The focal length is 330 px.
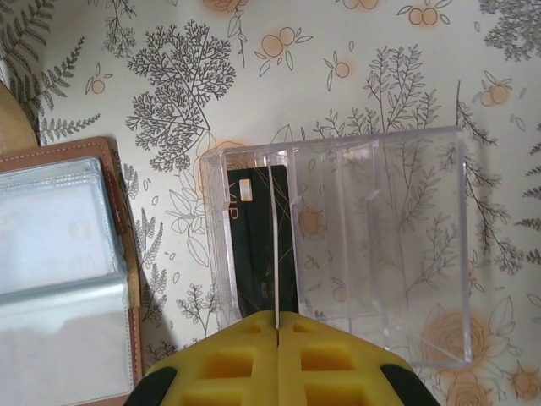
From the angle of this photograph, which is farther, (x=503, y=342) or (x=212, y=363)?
(x=503, y=342)

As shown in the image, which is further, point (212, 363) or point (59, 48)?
point (59, 48)

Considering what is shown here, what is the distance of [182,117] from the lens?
190mm

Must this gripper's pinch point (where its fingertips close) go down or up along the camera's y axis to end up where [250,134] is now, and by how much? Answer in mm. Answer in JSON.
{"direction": "up", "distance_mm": 75}

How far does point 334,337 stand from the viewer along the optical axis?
0.244 ft

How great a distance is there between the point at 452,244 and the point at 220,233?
0.463ft

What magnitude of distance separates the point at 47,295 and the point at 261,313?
15.6cm

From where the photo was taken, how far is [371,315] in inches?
7.98

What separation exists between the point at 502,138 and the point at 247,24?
16.4 cm

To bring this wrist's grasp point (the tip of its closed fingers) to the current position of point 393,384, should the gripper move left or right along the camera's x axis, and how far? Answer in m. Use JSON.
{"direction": "right", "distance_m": 0.020}

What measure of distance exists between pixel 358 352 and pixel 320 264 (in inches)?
5.20

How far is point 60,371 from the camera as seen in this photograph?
7.19 inches

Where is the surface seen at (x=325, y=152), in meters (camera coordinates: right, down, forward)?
(0.030, -0.029, 0.194)

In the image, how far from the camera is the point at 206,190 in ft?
0.64

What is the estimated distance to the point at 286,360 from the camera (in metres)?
0.07

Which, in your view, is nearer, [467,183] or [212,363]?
[212,363]

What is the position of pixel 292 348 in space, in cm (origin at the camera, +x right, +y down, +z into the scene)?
(0.4, 3.1, 7.0)

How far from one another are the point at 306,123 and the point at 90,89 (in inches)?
4.94

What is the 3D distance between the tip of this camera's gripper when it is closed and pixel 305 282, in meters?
0.11

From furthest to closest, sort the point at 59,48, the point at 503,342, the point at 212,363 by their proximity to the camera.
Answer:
the point at 503,342, the point at 59,48, the point at 212,363

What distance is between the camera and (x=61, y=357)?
182 millimetres

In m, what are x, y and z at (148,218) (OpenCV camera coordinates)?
(-0.074, 0.009, 0.195)

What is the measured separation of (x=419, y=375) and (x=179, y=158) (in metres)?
0.20

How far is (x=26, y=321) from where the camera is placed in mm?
183

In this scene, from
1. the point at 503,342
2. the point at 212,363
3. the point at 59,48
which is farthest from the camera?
the point at 503,342

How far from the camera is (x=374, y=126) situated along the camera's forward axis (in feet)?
0.63

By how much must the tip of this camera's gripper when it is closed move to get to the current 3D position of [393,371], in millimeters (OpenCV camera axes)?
(21, -4, -33)
